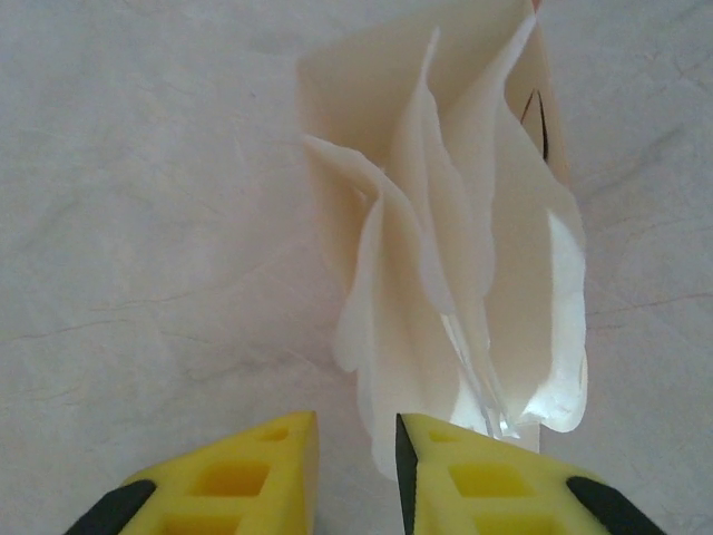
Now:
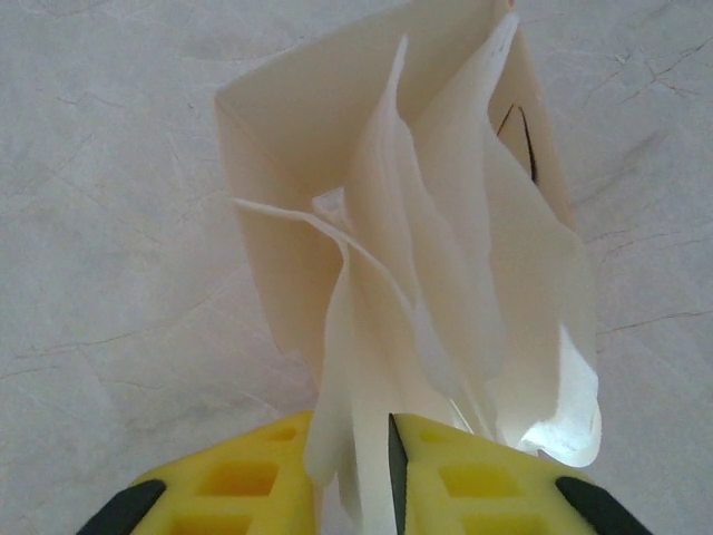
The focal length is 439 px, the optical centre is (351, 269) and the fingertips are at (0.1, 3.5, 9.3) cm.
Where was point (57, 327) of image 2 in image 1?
[127, 285]
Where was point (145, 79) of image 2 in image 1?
[214, 70]
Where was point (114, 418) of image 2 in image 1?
[172, 367]
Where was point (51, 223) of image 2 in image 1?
[127, 194]
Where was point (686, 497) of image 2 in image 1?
[703, 469]
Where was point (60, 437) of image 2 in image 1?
[125, 382]
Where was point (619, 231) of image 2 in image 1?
[642, 215]
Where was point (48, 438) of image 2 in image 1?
[114, 382]
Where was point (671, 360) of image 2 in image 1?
[690, 337]
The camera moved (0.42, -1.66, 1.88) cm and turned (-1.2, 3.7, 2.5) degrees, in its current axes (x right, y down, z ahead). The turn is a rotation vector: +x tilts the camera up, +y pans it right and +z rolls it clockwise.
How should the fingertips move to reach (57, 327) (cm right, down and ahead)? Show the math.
Match in image 1: (127, 285)
Lens distortion: small
Without the rotation = (127, 285) rotated by (1.2, -3.7, -2.5) degrees = (91, 287)
Shift in y = 287 - 327 = -40 px
Pixels from centre = 287 - 269 = 18 px
Depth = (focal length · move down - pixels from centre · move ahead) / shift = (439 · (-1.66) - 18 · 1.88) / (-40) = (-728.74 - 33.84) / (-40) = -762.58 / (-40) = 19.1 cm
Right of the camera = (x - centre x) · depth / focal length = (57 - 351) · 19.1 / 439 = -12.8 cm
Down from the camera = (y - centre y) · depth / focal length = (327 - 269) · 19.1 / 439 = 2.5 cm
From the fingertips = (right, down, depth) - fingertips = (-12.8, 2.5, 19.1) - (0.1, 3.5, 9.3) = (-12.9, -1.0, 9.8) cm
Is that point where the fingertips would close? no
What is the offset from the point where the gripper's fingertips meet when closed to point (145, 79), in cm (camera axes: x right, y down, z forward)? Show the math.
Match in image 1: (214, 70)
Lens distortion: small
Without the rotation = (214, 70) rotated by (1.2, -3.7, -2.5) degrees = (172, 61)
Shift in x = 172 - 145 = 27 px
Pixels from centre = 172 - 351 = -179 px
Depth = (focal length · move right - pixels from centre · move ahead) / shift = (439 · 0.42 - (-179) · 1.88) / 27 = (184.38 - (-336.52)) / 27 = 520.9 / 27 = 19.3 cm
Right of the camera ≈ -9.2 cm
Down from the camera ≈ -8.4 cm
From the fingertips = (right, down, depth) - fingertips = (-9.2, -8.4, 19.3) - (0.1, 3.5, 9.3) = (-9.3, -11.9, 10.0) cm
Is that point where the fingertips would close? no
